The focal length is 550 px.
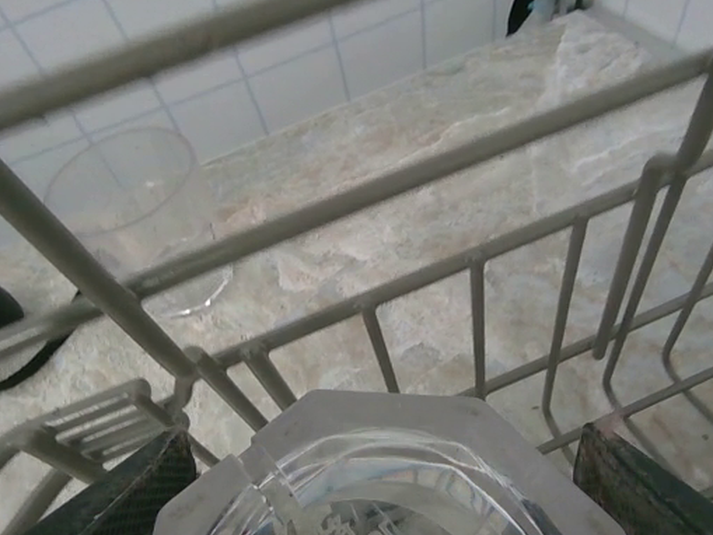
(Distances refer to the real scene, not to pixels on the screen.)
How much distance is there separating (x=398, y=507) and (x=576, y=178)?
0.318 m

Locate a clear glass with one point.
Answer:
(381,523)

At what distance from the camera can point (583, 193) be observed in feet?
1.146

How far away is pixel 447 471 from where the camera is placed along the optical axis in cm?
9.2

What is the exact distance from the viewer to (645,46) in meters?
0.440

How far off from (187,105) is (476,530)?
0.444m

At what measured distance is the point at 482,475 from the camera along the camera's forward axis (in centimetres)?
9.0

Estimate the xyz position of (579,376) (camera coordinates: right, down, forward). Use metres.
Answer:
(0.114, 0.055, 0.277)

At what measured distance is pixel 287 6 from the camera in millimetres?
69

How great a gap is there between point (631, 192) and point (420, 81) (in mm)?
349

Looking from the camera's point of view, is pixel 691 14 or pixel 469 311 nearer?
pixel 469 311

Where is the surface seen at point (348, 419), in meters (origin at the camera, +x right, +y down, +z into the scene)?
(-0.001, 0.027, 0.100)

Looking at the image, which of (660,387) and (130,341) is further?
(130,341)

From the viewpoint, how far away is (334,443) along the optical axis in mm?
97

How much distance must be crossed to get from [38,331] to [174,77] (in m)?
0.390

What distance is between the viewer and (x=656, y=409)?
25.9cm

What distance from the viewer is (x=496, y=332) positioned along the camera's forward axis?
0.300 meters

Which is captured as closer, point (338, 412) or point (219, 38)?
point (219, 38)
